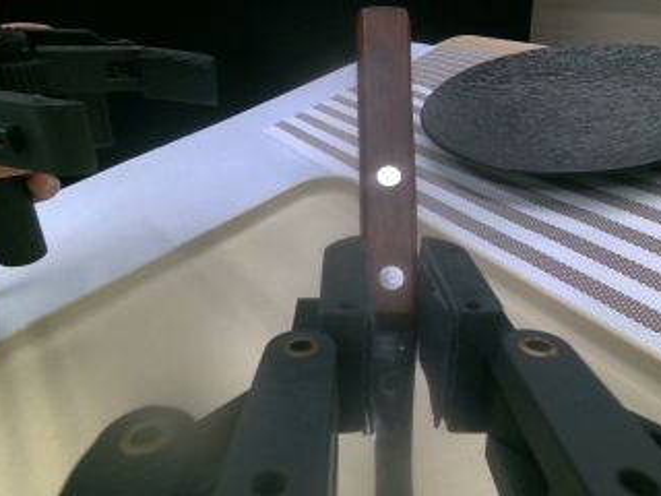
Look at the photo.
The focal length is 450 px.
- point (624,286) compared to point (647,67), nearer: point (624,286)
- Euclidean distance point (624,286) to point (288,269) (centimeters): 18
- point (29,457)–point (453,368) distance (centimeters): 22
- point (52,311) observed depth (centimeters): 28
